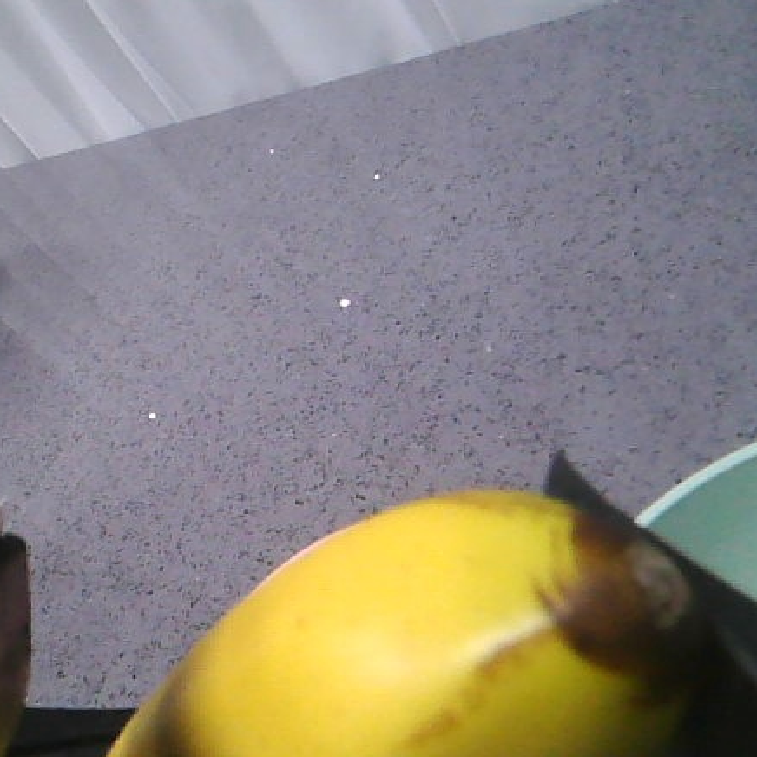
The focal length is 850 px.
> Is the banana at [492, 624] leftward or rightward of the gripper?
right
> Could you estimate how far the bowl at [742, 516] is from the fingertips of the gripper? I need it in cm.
around 17.6cm
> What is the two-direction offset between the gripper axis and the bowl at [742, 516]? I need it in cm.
right 12.8cm; down 6.1cm
